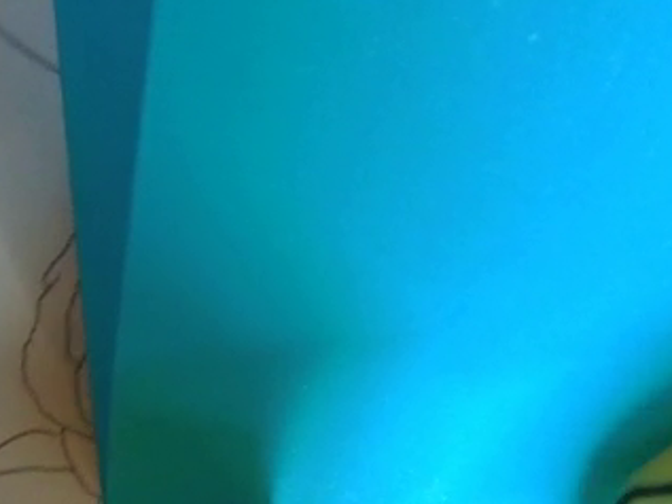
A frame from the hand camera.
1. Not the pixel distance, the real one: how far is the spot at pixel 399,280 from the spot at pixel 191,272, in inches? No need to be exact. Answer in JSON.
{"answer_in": 1}
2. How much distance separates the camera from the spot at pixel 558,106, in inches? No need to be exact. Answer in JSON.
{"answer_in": 4}
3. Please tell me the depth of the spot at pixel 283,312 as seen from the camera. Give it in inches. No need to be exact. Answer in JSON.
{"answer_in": 3}
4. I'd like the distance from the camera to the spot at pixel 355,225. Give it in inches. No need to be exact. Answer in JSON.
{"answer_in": 3}
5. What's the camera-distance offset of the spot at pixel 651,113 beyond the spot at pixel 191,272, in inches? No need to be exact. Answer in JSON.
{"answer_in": 1}
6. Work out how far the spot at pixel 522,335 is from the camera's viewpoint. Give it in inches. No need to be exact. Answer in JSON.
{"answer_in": 4}
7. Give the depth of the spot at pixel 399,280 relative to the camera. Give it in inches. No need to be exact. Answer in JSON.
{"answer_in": 3}
